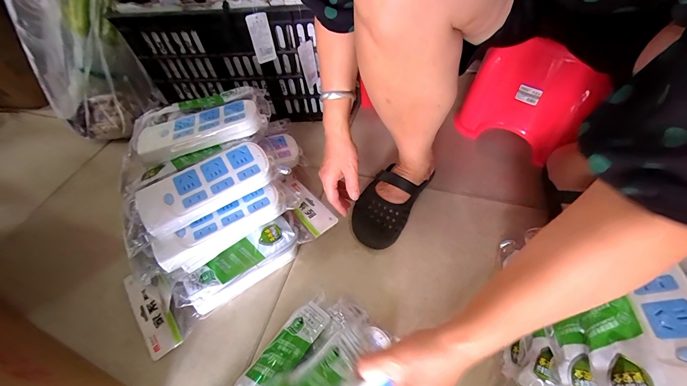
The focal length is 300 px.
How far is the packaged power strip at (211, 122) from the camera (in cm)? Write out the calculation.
Edges: (135, 142), (267, 103)
True size ~ 23.2 cm
Apparent size = sqrt((267 - 135)**2 + (142 - 103)**2) = 138 px
Depth = focal length * true size / apparent size = 300 * 23.2 / 138 = 50.4 cm
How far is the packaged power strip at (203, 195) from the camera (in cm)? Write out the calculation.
Edges: (140, 218), (269, 158)
True size ~ 21.7 cm
Apparent size = sqrt((269 - 140)**2 + (218 - 158)**2) = 142 px
Depth = focal length * true size / apparent size = 300 * 21.7 / 142 = 45.8 cm
